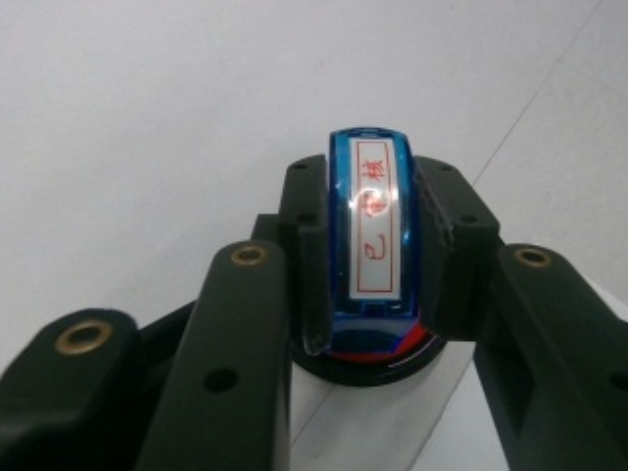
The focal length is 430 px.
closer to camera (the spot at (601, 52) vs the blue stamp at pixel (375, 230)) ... the blue stamp at pixel (375, 230)
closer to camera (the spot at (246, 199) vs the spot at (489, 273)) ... the spot at (489, 273)
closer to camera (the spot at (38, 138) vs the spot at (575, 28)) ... the spot at (38, 138)
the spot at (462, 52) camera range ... 201 mm
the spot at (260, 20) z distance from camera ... 203 mm
